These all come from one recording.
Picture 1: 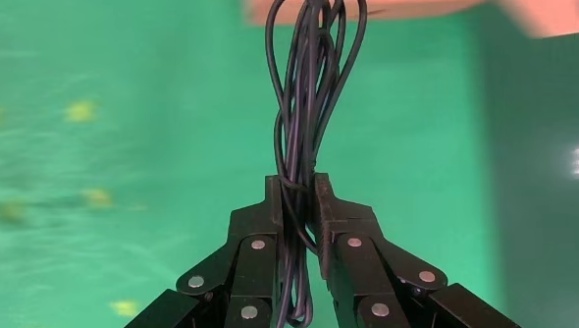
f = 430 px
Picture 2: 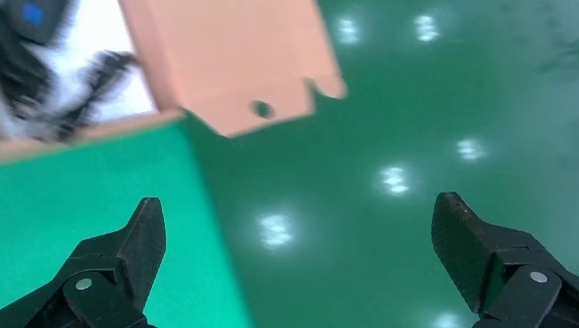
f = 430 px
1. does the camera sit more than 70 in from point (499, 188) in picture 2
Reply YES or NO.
NO
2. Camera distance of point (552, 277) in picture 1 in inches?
Around 16.9 in
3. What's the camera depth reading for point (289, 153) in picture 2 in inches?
Around 22.8 in
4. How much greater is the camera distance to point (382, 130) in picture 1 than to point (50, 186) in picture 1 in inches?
Around 3.6 in
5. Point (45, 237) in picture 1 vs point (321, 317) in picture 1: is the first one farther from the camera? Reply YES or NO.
NO
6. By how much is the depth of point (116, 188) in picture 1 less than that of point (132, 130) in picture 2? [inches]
6.3 in
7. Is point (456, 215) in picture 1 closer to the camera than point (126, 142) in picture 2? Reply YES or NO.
YES
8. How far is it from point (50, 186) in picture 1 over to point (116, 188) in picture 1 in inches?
Around 1.7 in
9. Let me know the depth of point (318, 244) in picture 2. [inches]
Around 22.6 in
